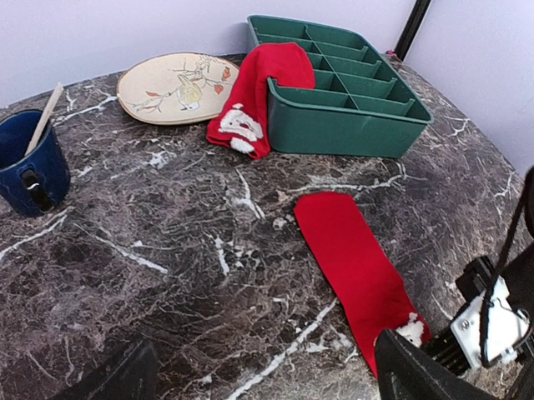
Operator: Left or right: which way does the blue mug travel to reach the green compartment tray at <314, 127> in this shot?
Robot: Right
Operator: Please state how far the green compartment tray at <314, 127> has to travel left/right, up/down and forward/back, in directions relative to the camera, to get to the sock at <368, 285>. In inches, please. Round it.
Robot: 2in right; 7in down; 2in back
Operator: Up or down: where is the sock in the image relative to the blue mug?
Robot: Down
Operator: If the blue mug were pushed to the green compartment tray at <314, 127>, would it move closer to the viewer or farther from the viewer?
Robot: Farther
